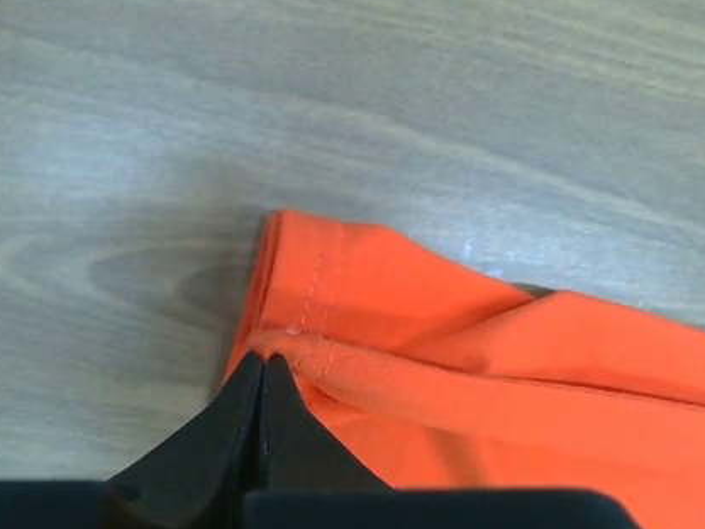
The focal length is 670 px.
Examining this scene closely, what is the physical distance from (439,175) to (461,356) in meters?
0.056

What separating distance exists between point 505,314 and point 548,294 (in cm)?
2.1

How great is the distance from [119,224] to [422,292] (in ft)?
0.298

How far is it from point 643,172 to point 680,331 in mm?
53

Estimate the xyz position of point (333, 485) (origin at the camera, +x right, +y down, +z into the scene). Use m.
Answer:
(-0.002, 0.027, 0.079)

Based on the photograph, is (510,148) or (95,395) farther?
(510,148)

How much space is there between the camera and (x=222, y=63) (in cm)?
19.0

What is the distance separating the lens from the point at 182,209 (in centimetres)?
18.9

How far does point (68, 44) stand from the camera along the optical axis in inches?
7.03

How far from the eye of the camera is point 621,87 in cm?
22.2

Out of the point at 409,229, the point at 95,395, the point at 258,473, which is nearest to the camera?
the point at 258,473

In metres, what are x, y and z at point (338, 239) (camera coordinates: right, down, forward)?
(-0.004, -0.007, 0.190)

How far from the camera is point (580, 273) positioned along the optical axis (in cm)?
22.3

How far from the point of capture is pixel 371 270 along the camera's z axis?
19.4 cm

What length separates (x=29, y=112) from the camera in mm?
177

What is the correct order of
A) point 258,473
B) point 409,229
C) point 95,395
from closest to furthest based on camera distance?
point 258,473, point 95,395, point 409,229

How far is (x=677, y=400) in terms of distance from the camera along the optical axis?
0.753ft

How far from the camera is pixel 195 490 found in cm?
7.3

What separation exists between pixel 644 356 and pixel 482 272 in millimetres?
61

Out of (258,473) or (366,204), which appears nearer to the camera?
(258,473)

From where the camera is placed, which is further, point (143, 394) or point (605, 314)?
point (605, 314)

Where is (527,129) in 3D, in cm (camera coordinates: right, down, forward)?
(5.5, -4.2, 21.5)

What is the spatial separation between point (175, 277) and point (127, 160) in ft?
0.118
